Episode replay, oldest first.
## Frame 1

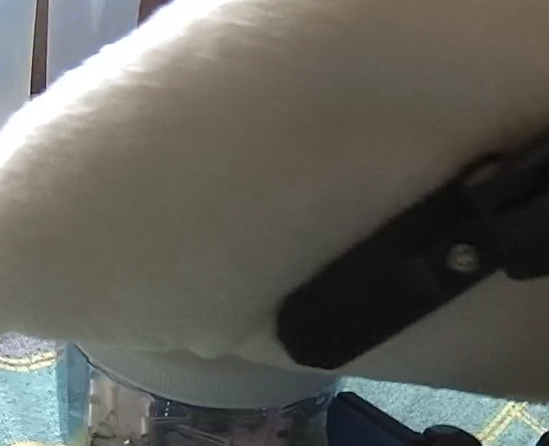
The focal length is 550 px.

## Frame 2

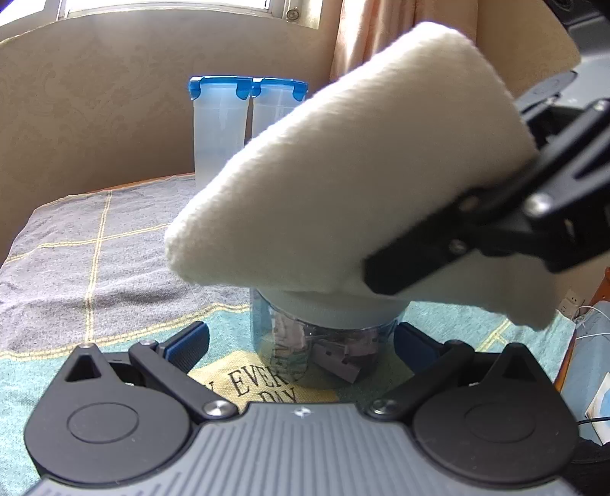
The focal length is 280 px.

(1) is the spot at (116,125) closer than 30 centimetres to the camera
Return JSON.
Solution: {"value": false}
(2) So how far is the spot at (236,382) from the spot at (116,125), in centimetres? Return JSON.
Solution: {"value_cm": 62.4}
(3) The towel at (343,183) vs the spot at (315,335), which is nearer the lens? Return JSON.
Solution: {"value": "towel at (343,183)"}
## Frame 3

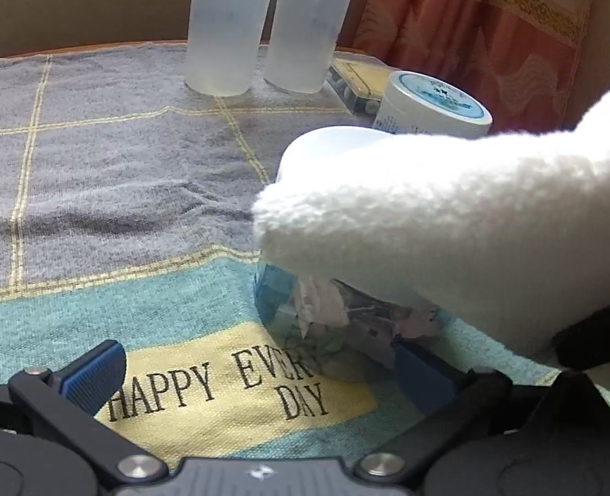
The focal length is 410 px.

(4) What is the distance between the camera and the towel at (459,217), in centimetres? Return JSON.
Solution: {"value_cm": 8.3}
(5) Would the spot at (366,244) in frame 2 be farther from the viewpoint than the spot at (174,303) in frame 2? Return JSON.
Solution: {"value": false}
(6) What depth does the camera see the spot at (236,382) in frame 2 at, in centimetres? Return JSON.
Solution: {"value_cm": 15.6}
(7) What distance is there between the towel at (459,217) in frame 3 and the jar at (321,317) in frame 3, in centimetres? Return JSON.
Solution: {"value_cm": 9.2}
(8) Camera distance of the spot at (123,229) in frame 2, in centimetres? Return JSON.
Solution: {"value_cm": 28.6}
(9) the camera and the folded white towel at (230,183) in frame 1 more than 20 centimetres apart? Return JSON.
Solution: {"value": false}
